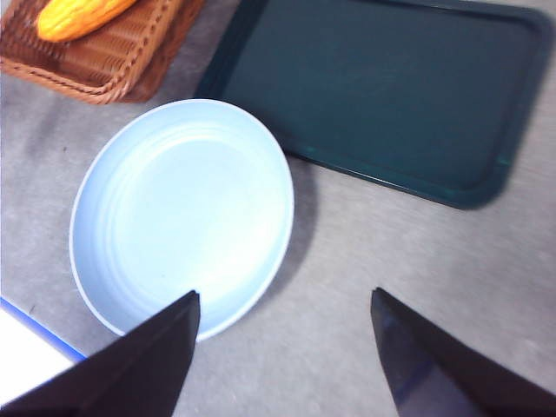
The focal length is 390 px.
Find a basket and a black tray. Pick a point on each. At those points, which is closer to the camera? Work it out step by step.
Basket: pixel (102, 73), depth ≈ 39.9 cm
Black tray: pixel (404, 95), depth ≈ 30.6 cm
Comparison: 30.6 < 39.9
Closer to the camera: black tray
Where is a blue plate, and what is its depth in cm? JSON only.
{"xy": [184, 204], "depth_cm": 33.9}
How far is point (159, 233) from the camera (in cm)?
33.8
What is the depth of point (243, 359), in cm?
28.7
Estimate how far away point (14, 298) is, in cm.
36.5
